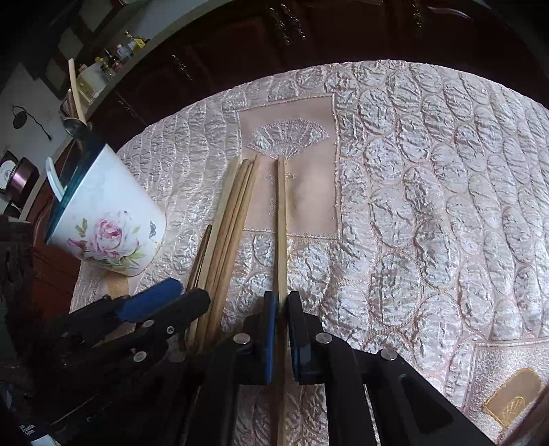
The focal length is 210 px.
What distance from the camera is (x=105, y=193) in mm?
128

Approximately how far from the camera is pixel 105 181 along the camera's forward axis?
0.414ft

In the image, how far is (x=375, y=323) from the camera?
0.327ft

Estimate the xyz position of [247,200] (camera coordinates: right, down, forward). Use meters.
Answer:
(-0.025, -0.034, 0.170)

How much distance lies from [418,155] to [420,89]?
69 mm

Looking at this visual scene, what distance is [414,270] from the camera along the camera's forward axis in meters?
0.104

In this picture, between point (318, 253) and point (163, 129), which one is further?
point (163, 129)

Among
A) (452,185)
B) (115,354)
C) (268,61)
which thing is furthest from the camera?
(268,61)

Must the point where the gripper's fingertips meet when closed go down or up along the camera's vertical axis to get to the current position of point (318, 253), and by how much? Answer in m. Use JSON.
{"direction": "up", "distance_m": 0.029}

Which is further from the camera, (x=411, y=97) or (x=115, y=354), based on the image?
(x=411, y=97)

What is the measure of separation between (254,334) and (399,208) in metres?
0.116

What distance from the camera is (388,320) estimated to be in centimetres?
9.8

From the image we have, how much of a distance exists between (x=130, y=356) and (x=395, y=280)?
0.471 feet

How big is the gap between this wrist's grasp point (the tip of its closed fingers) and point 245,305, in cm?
2.3

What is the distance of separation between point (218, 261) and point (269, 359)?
0.095 m

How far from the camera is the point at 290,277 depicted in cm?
13.1

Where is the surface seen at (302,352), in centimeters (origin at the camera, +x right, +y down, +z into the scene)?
(1.0, 4.3, 7.4)

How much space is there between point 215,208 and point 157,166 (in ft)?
0.490

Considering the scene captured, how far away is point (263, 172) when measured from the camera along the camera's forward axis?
178 millimetres

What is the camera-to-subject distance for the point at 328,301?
0.378 feet

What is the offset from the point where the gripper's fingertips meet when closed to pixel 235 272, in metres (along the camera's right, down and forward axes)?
(-0.031, -0.015, 0.016)

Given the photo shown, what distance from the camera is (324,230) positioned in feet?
0.446

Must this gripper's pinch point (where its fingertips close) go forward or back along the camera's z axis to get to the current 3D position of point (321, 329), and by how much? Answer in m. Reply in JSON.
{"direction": "back", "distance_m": 0.040}

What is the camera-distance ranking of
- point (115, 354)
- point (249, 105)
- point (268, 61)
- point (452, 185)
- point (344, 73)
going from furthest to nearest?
point (268, 61) > point (249, 105) > point (344, 73) > point (452, 185) > point (115, 354)

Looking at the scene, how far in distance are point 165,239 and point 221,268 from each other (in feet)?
0.291

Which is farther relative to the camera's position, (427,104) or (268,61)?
(268,61)

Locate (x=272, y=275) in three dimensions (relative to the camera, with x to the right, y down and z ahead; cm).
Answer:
(-0.3, 2.2, 13.6)
